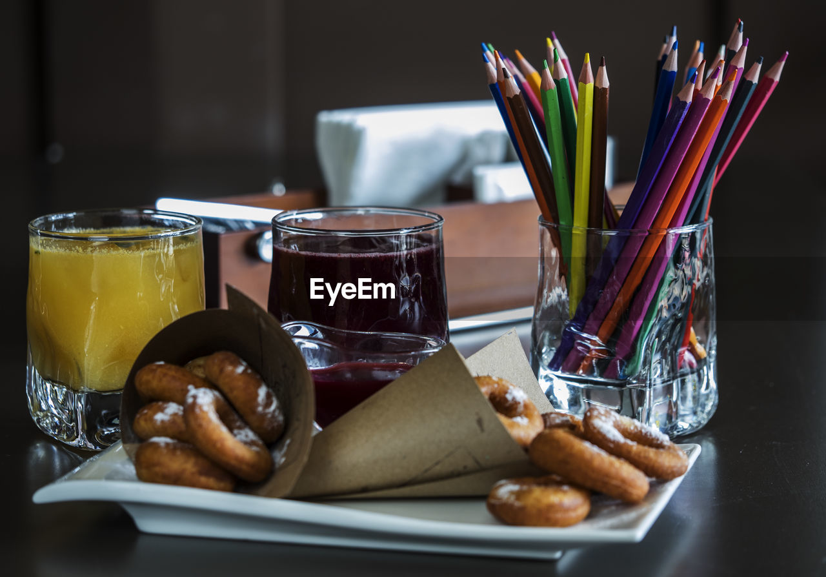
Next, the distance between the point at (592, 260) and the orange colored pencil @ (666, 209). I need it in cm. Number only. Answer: 4.4
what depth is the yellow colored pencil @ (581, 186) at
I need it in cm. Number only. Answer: 66.8
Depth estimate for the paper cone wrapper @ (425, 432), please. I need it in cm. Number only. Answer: 56.5
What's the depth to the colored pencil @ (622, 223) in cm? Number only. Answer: 66.8
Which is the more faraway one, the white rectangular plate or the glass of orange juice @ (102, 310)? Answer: glass of orange juice
